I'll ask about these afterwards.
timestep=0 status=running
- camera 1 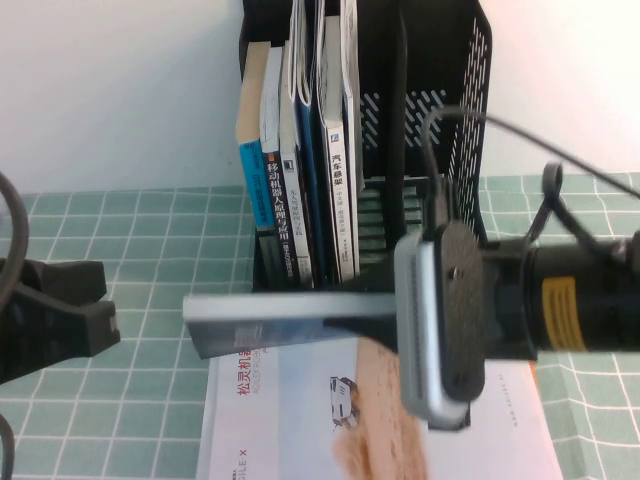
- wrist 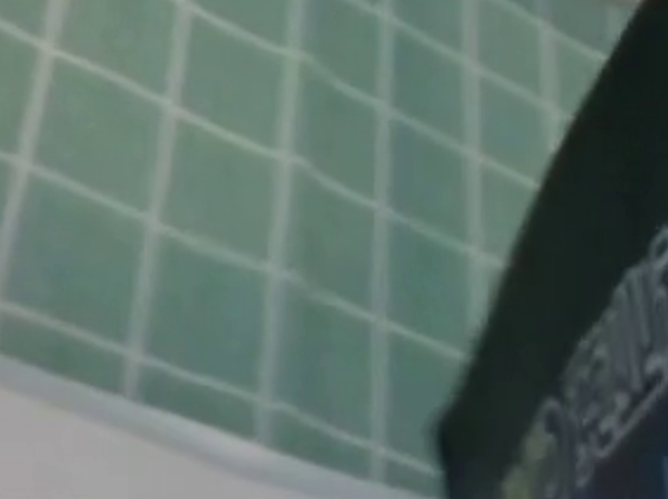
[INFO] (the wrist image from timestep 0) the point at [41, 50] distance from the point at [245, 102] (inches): 2.7
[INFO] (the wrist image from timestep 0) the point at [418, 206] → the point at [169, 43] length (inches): 3.8
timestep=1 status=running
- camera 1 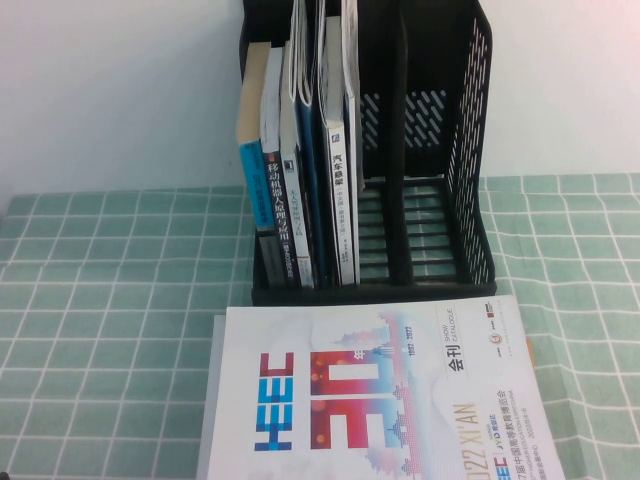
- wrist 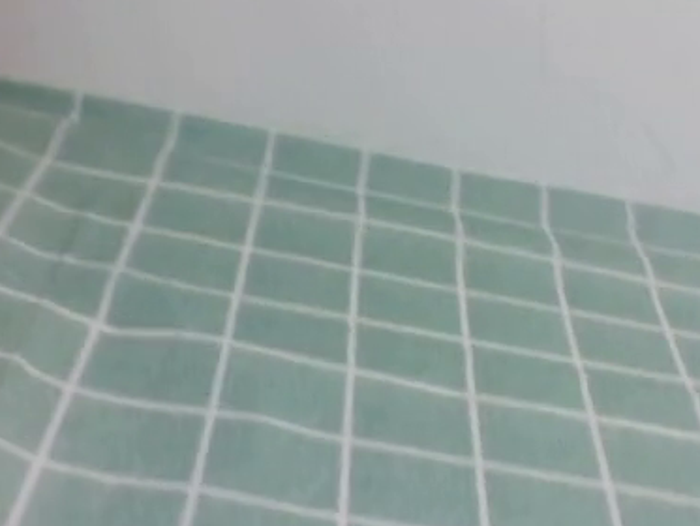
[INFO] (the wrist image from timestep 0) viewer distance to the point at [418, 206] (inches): 19.0
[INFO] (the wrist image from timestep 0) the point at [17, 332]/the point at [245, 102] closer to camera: point at [17, 332]
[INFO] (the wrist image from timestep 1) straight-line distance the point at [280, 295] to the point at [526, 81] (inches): 7.8
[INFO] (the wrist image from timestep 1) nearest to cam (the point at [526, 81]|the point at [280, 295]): point at [280, 295]
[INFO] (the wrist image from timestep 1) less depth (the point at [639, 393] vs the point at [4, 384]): point at [4, 384]
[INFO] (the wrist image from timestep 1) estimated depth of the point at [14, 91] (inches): 22.1
